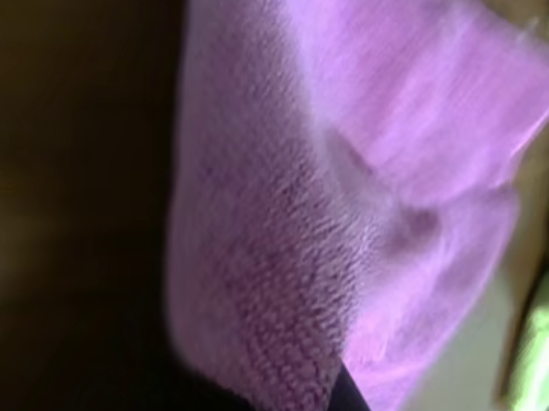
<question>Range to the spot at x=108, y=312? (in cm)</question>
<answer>Approximately 14 cm.</answer>
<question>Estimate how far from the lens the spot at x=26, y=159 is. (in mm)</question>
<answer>Approximately 119 mm.</answer>
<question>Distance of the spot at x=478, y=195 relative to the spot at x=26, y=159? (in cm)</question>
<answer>Approximately 21 cm.</answer>
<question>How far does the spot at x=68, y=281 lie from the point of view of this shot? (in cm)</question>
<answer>Approximately 13 cm.</answer>
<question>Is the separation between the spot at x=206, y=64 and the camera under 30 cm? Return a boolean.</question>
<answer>True</answer>
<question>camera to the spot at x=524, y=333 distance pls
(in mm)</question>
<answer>Approximately 369 mm.</answer>
